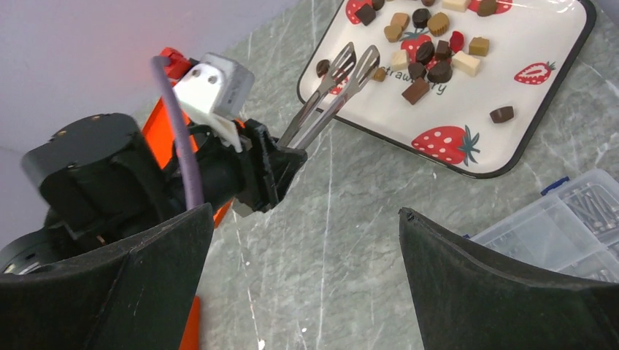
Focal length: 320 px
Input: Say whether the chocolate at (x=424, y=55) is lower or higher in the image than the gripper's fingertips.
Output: Higher
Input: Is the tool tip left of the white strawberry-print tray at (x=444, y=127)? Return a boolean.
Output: True
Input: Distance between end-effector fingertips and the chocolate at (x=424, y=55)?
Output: 0.402m
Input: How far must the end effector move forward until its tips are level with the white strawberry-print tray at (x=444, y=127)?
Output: 0.250m
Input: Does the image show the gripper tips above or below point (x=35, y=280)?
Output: Above
